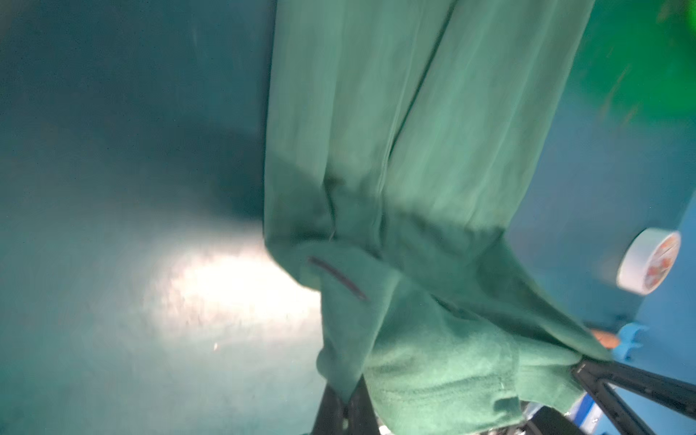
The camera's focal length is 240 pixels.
Q: Tell me the distance from the viewpoint to point column 509, row 351.
A: 13.1 centimeters
Q: What depth does the camera see point column 334, row 236 at?
A: 16.7 centimeters
Q: Guess how far point column 161, row 25 is from the lens.
A: 11.7 centimeters
Q: From where this photo was taken, how far away is point column 288, row 115?
A: 13.9 centimeters
